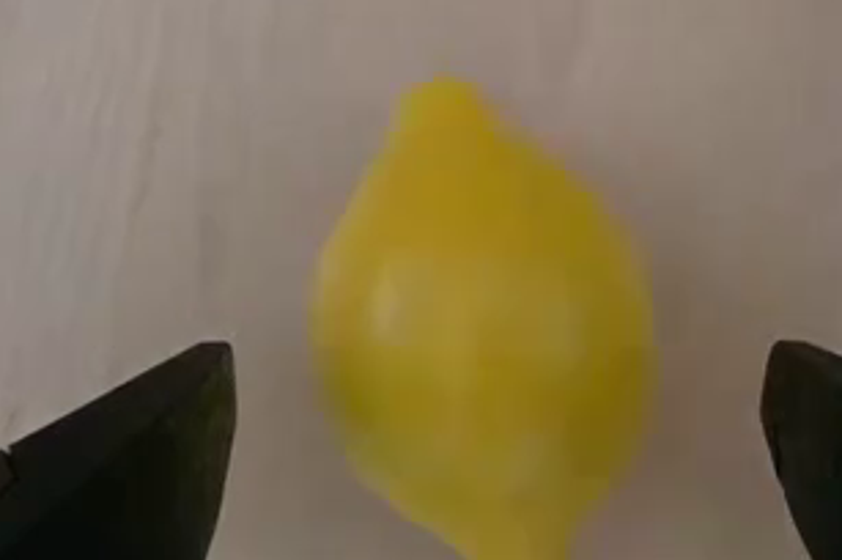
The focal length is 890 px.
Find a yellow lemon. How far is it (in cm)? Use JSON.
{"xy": [484, 303], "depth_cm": 10.0}
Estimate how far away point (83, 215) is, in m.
0.143
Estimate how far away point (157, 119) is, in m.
0.143
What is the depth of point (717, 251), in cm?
13.4
